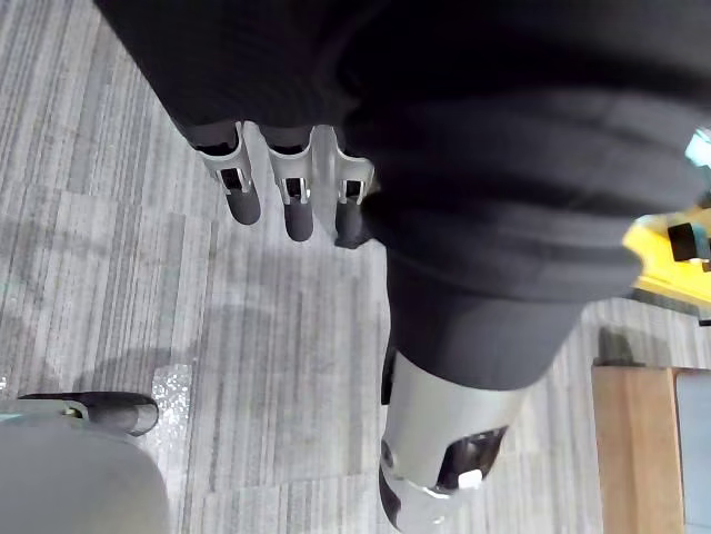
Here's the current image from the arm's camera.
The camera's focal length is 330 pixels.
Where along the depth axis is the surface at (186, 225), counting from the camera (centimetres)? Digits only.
59.9
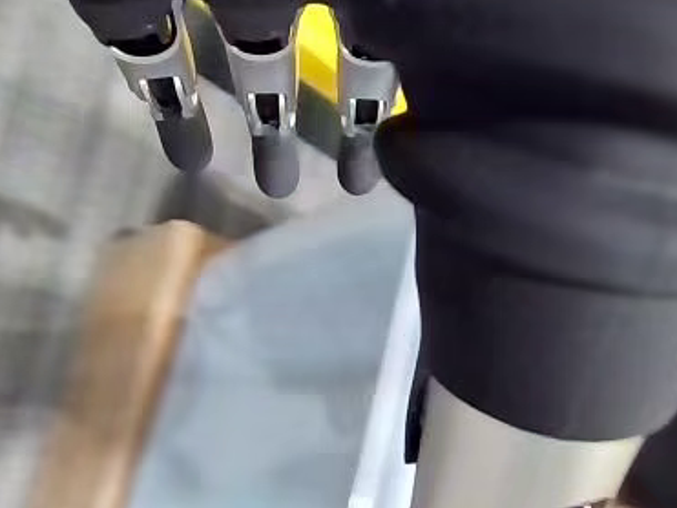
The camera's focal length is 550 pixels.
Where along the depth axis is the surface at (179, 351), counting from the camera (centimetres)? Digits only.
55.3
